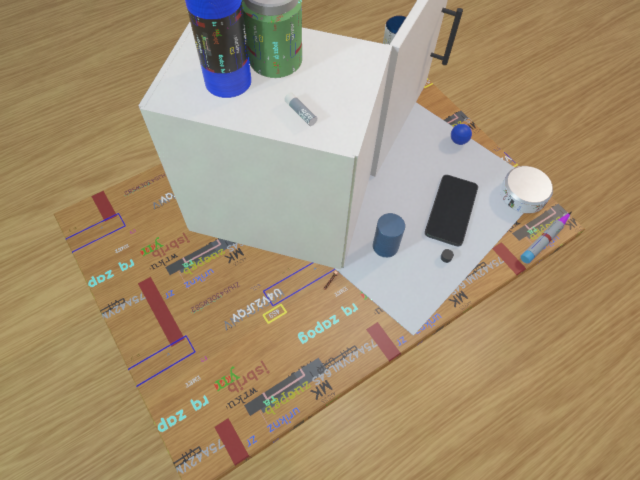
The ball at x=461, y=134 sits 970 millimetres from the camera.
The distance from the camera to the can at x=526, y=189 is 909 millimetres.
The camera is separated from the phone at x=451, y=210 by 917 millimetres.
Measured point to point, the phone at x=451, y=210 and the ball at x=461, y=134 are 158 millimetres apart.
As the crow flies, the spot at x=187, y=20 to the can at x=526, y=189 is 1945 millimetres.
